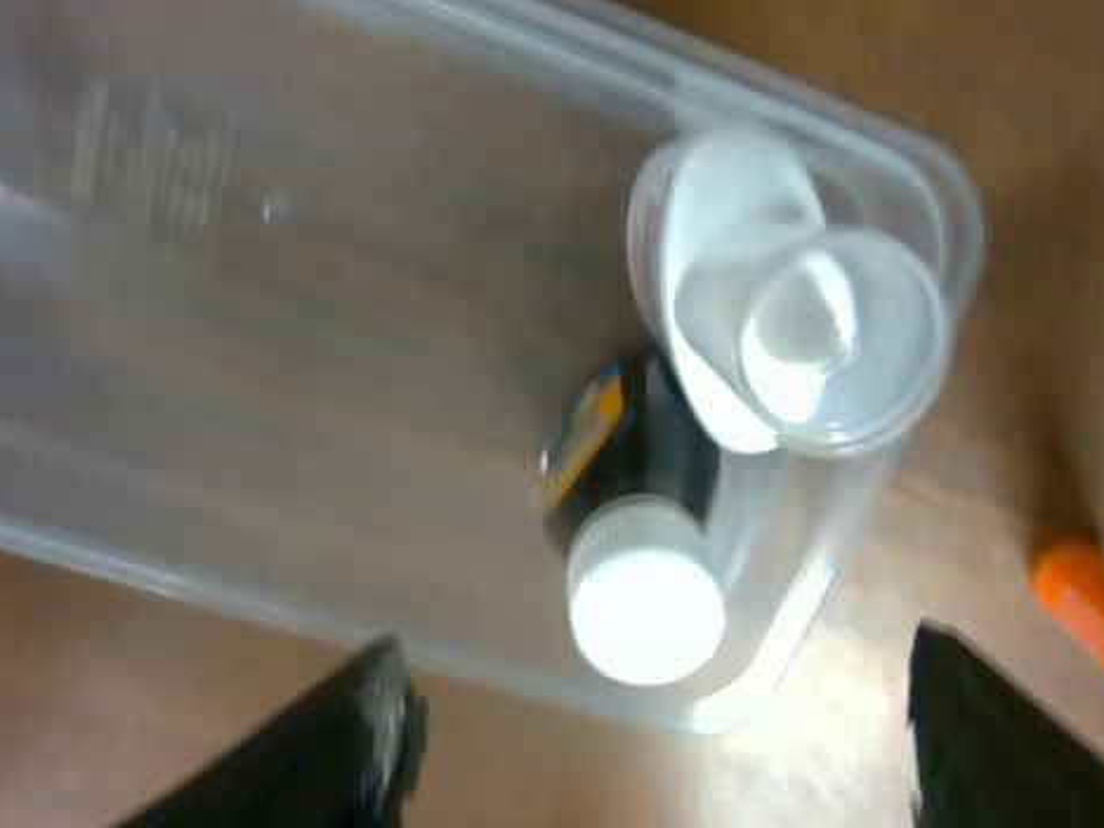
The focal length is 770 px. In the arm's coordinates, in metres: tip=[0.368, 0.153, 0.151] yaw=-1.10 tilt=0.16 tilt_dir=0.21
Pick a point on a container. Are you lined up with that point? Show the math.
Container: at (255, 293)
Going straight down, the gripper lands at: (615, 451)
Error right in the image ≈ -0.112 m
Error up in the image ≈ 0.027 m
Image right, in the arm's axes = (cos(yaw), sin(yaw)) = (cos(-1.10), sin(-1.10)) = (0.454, -0.891)
Image up, in the arm's axes = (-sin(yaw), cos(yaw)) = (0.891, 0.454)
Move = error right · image right + error up · image up = -0.112 · (0.454, -0.891) + 0.027 · (0.891, 0.454) = (-0.027, 0.112) m
New position = tip + move = (0.368, 0.153) + (-0.027, 0.112) = (0.341, 0.265) m
Length of the move = √((-0.027)² + 0.112²) = 0.115 m
Lined up (within 0.02 m)? 0.115 ≥ 0.02, so no
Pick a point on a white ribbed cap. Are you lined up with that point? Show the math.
White ribbed cap: at (645, 590)
Going straight down, the gripper lands at: (615, 451)
Error right in the image ≈ 0.004 m
Error up in the image ≈ -0.013 m
Image right, in the arm's axes = (cos(yaw), sin(yaw)) = (cos(-1.10), sin(-1.10)) = (0.454, -0.891)
Image up, in the arm's axes = (-sin(yaw), cos(yaw)) = (0.891, 0.454)
Move = error right · image right + error up · image up = 0.004 · (0.454, -0.891) + (-0.013) · (0.891, 0.454) = (-0.010, -0.009) m
New position = tip + move = (0.368, 0.153) + (-0.010, -0.009) = (0.358, 0.144) m
Length of the move = √((-0.010)² + (-0.009)²) = 0.013 m
Lined up (within 0.02 m)? 0.013 < 0.02, so yes
